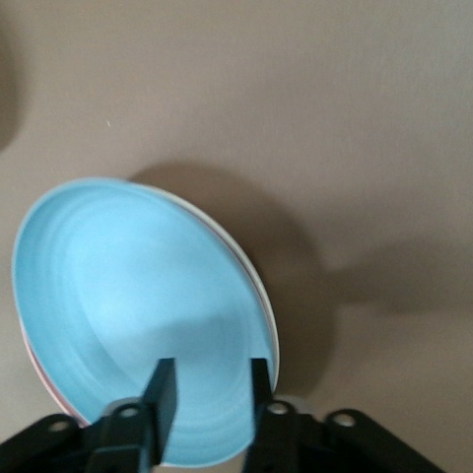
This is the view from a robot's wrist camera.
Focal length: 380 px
[request] Give the along-axis distance from the fingertip plane to the beige plate near [269, 316]. Use a full sentence.
[reply] Counting only the direction the gripper points, the beige plate near [269, 316] is ahead of the jaw tips by 0.029 metres.
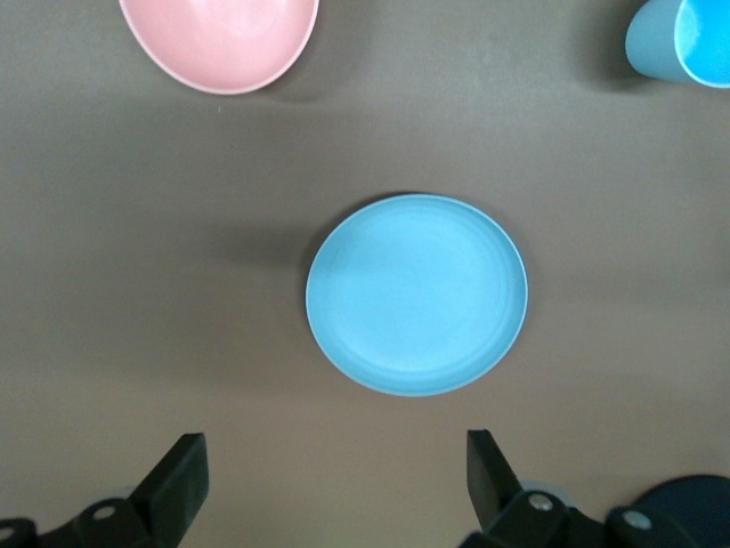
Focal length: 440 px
[request] Give the along-axis distance from the fingertip plane to the blue plate near [416, 293]. Use a full sentence.
[reply] Counting only the direction the gripper points, the blue plate near [416, 293] is ahead of the jaw tips by 0.251 metres.
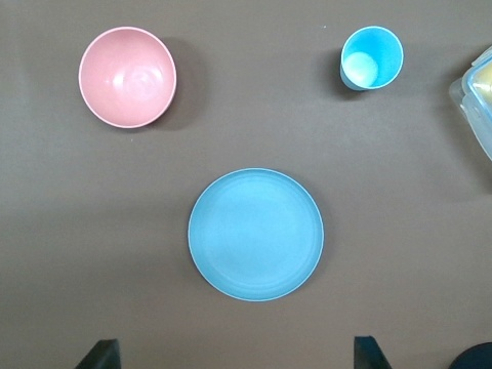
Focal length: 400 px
[request] Give the along-axis distance from the fingertip plane to the light blue plate near [256, 234]. Use a full sentence.
[reply] Counting only the direction the gripper points, the light blue plate near [256, 234] is ahead of the jaw tips by 0.430 metres.
